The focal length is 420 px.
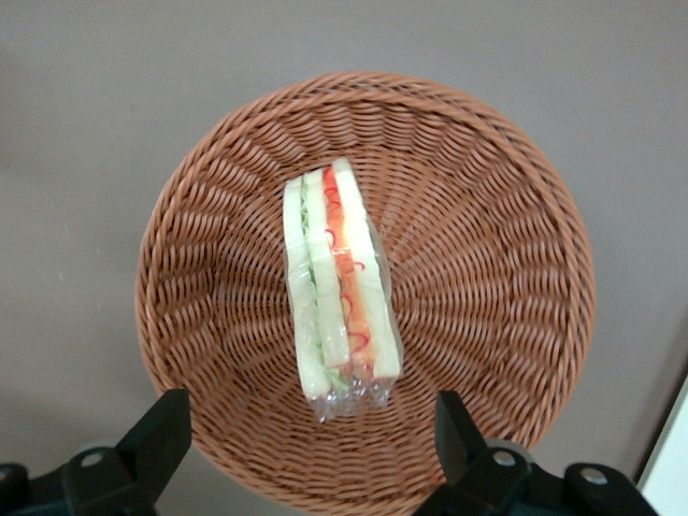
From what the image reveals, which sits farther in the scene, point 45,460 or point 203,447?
point 45,460

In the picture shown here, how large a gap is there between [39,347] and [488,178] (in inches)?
14.31

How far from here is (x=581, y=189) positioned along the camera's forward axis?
0.307 meters

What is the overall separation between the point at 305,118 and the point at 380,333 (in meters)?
0.143

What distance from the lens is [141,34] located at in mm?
294

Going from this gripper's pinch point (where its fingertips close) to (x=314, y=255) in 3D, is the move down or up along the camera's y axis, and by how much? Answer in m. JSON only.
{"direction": "up", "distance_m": 0.057}

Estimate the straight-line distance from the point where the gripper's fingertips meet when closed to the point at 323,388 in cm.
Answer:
2.8

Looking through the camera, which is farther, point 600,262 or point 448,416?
point 600,262

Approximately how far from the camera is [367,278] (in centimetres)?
21.4

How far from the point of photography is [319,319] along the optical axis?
20.5 centimetres

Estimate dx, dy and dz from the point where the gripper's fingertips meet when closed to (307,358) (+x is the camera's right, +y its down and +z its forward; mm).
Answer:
(-6, -7, 34)

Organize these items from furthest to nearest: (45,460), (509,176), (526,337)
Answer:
(45,460) → (526,337) → (509,176)

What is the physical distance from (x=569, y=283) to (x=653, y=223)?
0.109 metres

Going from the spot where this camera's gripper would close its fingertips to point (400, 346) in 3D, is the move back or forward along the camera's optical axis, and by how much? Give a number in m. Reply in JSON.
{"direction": "forward", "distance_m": 0.046}

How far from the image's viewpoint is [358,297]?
0.685ft

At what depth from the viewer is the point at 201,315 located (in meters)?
0.304

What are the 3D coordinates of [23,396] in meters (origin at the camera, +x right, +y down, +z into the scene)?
(-0.262, 0.107, 0.335)

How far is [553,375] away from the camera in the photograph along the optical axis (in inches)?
10.67

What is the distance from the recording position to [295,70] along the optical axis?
29.7 centimetres

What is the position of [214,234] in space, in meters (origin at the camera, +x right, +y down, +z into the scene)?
(-0.094, -0.020, 0.296)

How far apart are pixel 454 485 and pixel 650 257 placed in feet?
1.020

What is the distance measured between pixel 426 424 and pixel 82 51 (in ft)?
1.220

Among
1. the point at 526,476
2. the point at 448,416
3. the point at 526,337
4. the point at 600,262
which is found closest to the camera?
the point at 526,476

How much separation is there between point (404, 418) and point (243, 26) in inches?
12.24

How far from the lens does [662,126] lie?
30.0 centimetres

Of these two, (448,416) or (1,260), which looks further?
(1,260)

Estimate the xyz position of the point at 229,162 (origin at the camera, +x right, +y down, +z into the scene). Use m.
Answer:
(-0.074, -0.064, 0.263)
